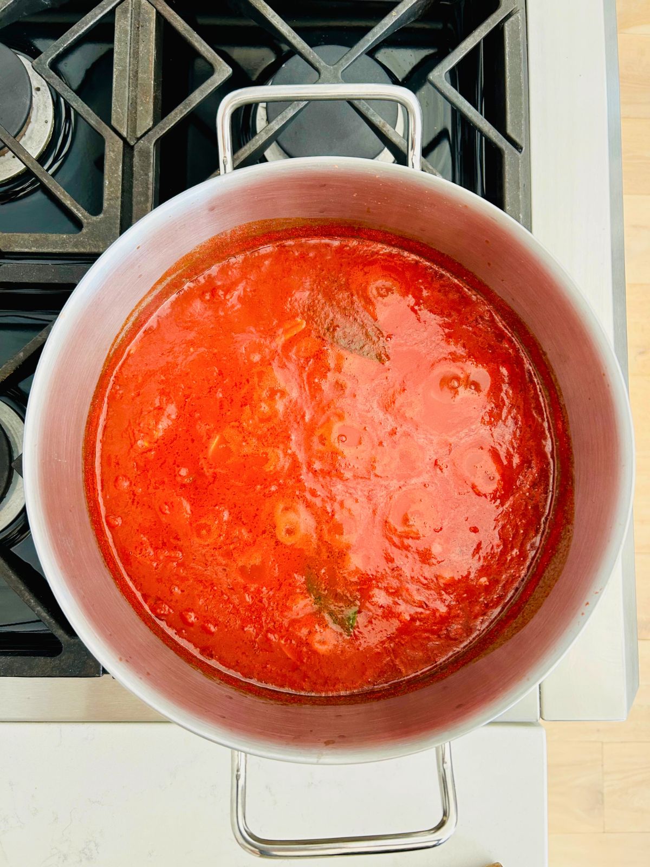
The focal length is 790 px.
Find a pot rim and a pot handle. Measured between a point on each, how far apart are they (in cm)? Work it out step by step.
Pot rim: pixel (63, 582), depth ≈ 39.6 cm
Pot handle: pixel (343, 841), depth ≈ 40.5 cm
Difference in the image plane ≈ 19.4 cm
Depth difference = 40.5 - 39.6 = 0.9 cm
Total distance = √(difference in the image plane² + depth difference²) = √(19.4² + 0.9²) = 19.4 cm
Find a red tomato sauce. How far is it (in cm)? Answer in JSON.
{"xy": [327, 463], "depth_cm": 44.4}
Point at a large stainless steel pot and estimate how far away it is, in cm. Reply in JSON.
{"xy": [377, 210], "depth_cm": 45.0}
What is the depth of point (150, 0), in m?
0.45
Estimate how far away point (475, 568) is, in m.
0.46
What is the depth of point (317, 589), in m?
0.44
